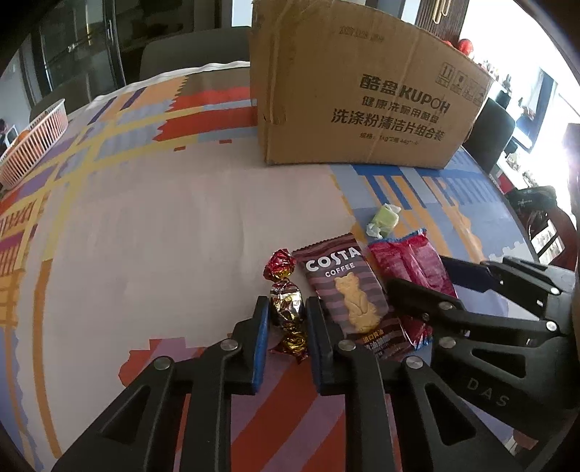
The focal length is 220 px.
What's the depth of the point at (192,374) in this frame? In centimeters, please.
6.6 centimeters

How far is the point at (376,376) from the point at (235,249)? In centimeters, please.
11.6 centimeters

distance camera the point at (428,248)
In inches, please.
5.7 inches

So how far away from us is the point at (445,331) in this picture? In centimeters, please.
7.8 centimeters

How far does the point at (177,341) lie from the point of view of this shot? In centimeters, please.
11.2 centimeters

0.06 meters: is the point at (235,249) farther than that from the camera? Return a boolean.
True

